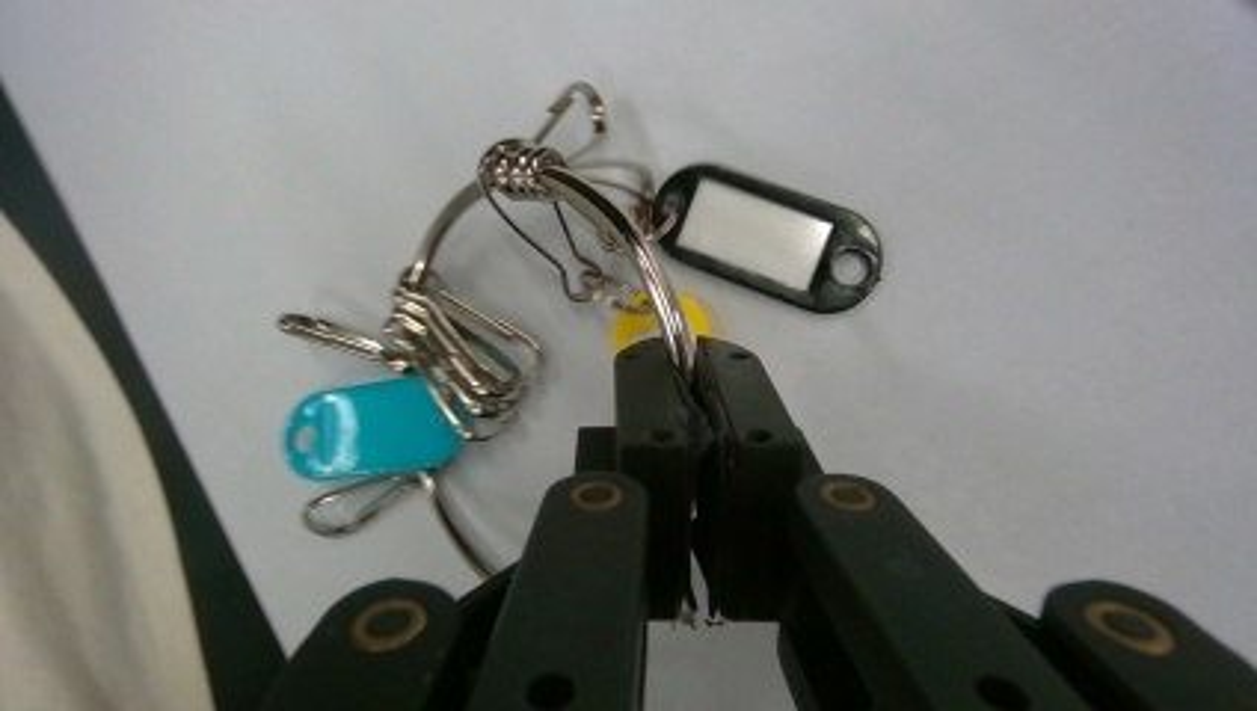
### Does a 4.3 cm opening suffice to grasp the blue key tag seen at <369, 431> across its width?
yes

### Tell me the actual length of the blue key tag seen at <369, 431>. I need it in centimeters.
3.7 cm

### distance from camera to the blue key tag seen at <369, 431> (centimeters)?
14.6 cm

